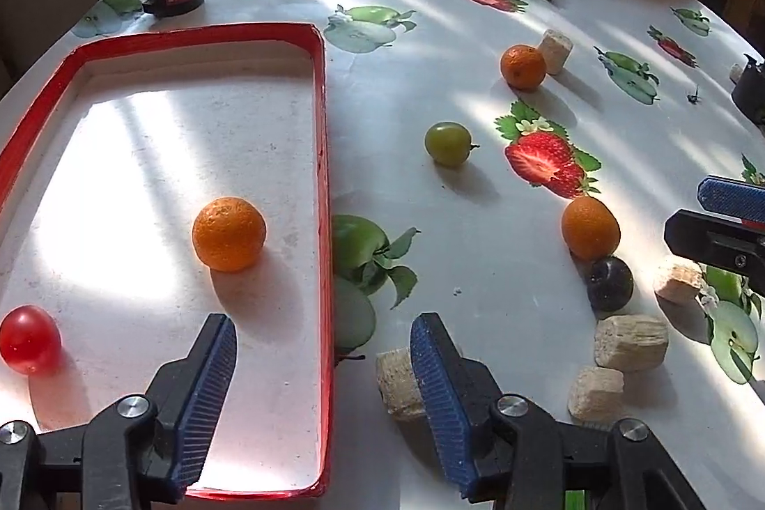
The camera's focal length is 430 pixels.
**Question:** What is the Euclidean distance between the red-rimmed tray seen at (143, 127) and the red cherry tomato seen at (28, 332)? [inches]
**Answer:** 6.4

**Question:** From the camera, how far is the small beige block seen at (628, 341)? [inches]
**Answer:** 6.0

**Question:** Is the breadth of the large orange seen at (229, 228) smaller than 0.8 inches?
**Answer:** nope

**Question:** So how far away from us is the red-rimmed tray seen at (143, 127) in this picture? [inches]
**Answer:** 10.7

